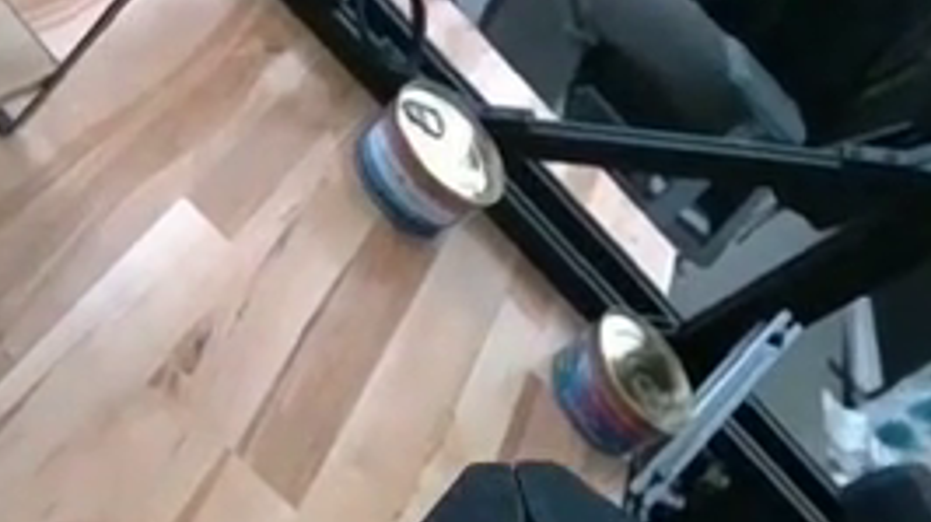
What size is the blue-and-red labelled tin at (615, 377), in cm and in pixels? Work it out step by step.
Physical span ≈ 7.7 cm
Opposite edges: (585, 332), (657, 440)
Span in the image = √((657 - 585)² + (440 - 332)²) = 130 px
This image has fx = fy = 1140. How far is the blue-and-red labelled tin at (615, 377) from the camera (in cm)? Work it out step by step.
Distance from the camera = focal length × physical span / span in the image = 1140 × 7.7 / 130 = 67.5 cm
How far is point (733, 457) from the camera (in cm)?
79.3
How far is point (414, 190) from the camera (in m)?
0.66
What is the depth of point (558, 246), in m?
0.76
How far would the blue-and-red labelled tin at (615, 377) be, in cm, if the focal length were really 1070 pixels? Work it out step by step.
Distance from the camera = focal length × physical span / span in the image = 1070 × 7.7 / 130 = 63.4 cm
